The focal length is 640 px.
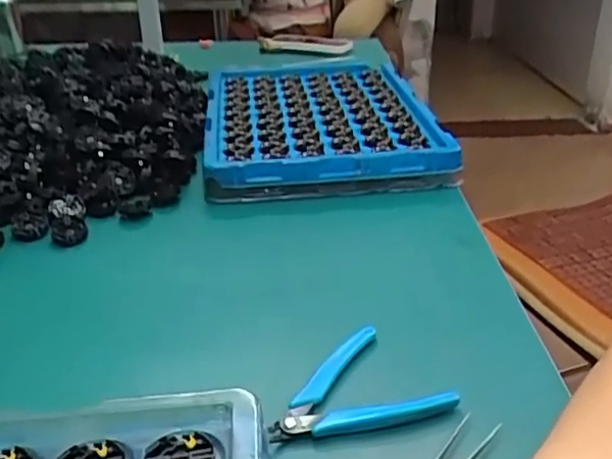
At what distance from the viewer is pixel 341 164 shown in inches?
25.44

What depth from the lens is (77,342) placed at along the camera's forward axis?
1.986 feet

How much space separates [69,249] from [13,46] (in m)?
0.867

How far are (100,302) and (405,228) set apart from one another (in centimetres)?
31.0

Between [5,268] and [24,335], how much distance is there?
6.1 centimetres

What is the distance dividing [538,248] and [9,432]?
0.926 m

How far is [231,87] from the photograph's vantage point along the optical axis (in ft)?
2.942

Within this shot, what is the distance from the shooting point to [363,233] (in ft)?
2.159

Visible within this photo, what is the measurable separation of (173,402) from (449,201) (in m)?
0.440

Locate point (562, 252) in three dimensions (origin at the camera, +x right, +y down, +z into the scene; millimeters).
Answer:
(427, 38, 1049)

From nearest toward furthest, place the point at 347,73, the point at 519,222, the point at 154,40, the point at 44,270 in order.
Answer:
the point at 44,270, the point at 347,73, the point at 519,222, the point at 154,40

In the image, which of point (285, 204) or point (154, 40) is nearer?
point (285, 204)

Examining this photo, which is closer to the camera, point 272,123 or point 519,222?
point 272,123

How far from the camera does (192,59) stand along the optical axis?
1.188 m

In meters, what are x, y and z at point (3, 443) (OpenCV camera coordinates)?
(-0.139, 0.098, 0.299)

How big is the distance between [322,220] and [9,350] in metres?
0.309

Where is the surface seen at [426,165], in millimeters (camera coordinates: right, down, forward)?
(125, -66, 655)

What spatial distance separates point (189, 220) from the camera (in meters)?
0.637

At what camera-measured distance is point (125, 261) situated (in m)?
0.612

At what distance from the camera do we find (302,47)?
3.855 feet

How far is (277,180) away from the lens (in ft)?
2.123

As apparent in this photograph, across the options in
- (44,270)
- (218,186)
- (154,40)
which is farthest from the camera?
(154,40)

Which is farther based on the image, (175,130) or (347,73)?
(347,73)
